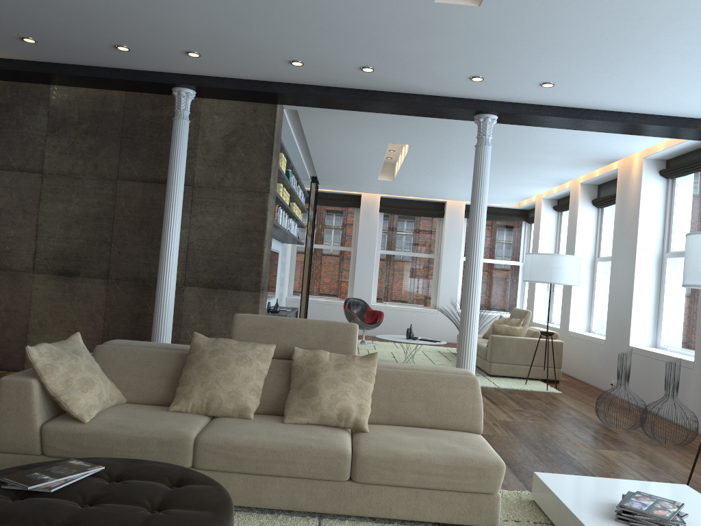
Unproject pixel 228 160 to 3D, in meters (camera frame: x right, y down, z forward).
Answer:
(-1.23, -1.03, 6.13)

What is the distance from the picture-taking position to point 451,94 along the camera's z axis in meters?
5.63

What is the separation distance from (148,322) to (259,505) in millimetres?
3499

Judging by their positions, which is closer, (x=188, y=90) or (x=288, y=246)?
(x=188, y=90)

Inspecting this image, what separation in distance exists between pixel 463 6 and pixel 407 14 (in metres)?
0.38

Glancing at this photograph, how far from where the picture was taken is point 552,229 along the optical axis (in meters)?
11.4

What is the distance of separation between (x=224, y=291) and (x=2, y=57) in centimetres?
300

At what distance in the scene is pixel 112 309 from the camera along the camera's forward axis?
20.0 feet

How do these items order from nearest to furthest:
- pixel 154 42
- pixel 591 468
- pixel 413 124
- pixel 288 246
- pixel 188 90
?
pixel 591 468
pixel 154 42
pixel 188 90
pixel 413 124
pixel 288 246

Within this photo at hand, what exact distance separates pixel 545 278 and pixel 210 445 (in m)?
5.56

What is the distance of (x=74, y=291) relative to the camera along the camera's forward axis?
6088 mm

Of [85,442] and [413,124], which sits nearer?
[85,442]

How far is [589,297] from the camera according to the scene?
952 cm

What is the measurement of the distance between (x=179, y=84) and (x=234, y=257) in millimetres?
1723

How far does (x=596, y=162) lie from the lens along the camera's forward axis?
7980 mm

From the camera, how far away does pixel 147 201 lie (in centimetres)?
611

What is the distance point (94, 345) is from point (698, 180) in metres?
6.83

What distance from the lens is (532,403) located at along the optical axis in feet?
22.1

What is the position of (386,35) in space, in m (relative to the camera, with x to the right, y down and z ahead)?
(0.26, -1.65, 4.41)

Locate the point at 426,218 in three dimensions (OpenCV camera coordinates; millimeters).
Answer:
(1672, -982, 13297)

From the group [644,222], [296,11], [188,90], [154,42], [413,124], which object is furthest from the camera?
[644,222]

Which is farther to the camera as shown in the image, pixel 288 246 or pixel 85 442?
pixel 288 246

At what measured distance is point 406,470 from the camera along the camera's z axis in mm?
3013
